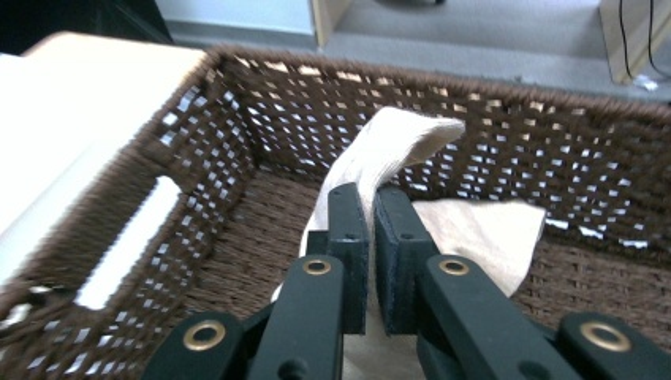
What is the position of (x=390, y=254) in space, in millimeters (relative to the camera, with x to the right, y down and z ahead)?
(13, 15, 78)

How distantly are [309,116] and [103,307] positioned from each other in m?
0.17

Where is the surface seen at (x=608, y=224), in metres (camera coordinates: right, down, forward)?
(0.189, 0.024, 0.235)

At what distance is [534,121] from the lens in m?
0.19

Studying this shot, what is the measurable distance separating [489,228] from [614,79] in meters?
1.45

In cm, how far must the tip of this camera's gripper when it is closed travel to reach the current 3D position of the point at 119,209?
13.6

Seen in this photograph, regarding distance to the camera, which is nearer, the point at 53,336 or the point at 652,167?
the point at 53,336

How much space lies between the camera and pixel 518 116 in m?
0.19

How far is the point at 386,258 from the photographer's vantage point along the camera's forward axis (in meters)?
0.08

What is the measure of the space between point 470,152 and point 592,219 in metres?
0.10

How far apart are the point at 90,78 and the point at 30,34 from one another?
0.99 metres

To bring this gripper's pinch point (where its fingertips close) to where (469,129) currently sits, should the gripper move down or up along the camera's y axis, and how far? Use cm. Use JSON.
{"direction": "up", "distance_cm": 4.4}

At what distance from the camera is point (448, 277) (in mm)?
66

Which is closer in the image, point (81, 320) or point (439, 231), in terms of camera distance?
point (81, 320)

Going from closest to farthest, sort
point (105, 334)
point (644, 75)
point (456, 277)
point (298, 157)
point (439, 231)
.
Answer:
1. point (456, 277)
2. point (105, 334)
3. point (439, 231)
4. point (298, 157)
5. point (644, 75)

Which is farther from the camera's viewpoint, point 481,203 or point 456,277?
point 481,203

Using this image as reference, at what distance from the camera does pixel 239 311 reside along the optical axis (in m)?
0.24

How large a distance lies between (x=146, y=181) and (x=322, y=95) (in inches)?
4.73

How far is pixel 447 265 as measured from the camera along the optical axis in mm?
71

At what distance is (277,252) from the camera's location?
0.27 m

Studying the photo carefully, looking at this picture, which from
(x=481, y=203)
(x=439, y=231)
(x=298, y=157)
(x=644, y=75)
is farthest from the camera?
(x=644, y=75)

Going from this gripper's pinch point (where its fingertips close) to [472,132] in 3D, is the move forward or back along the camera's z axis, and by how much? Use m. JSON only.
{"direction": "forward", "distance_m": 0.102}

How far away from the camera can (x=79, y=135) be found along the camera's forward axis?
378 millimetres

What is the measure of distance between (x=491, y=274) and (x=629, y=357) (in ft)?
0.56

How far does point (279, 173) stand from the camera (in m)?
0.31

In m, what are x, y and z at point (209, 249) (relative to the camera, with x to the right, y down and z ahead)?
(-0.096, 0.046, 0.263)

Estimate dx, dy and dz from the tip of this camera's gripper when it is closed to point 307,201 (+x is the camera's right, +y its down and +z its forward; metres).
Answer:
(-0.031, 0.003, 0.177)
